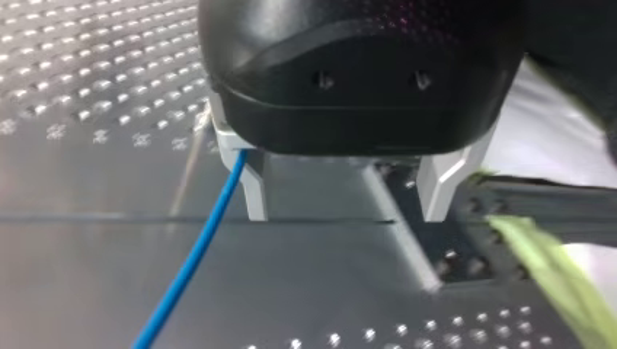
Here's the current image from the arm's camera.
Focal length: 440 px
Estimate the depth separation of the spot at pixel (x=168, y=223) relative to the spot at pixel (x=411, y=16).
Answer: 13.4 cm
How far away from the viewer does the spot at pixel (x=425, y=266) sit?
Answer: 25.6 cm
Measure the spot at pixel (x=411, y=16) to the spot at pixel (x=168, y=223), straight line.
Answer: 16.4 cm
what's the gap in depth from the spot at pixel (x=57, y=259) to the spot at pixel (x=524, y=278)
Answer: 12.1 cm
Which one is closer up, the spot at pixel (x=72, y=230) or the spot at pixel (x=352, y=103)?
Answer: the spot at pixel (x=352, y=103)
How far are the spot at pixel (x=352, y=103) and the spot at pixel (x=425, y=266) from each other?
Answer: 19.3 cm
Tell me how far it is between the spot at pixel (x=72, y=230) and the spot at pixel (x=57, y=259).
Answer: 1.5 cm
